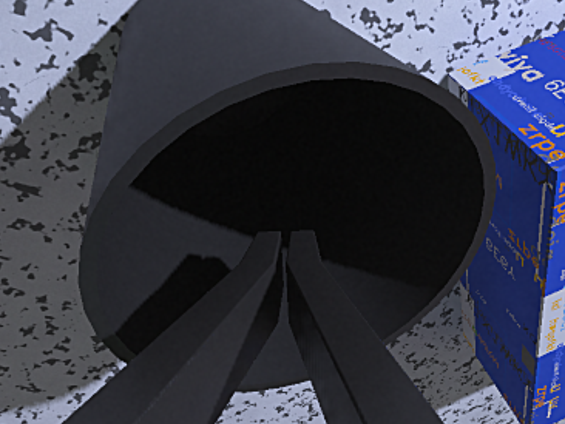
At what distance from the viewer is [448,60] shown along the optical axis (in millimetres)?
220

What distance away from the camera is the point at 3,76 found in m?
0.180

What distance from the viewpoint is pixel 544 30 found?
0.223 meters

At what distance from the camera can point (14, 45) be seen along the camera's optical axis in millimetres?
176

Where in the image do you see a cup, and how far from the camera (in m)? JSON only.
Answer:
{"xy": [272, 165], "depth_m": 0.197}

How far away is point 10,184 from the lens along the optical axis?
0.669 ft

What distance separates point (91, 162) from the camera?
0.207m

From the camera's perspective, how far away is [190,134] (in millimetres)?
205

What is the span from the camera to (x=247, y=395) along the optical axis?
0.325 m

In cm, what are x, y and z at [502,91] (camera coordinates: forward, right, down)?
(20.6, 8.2, -4.5)
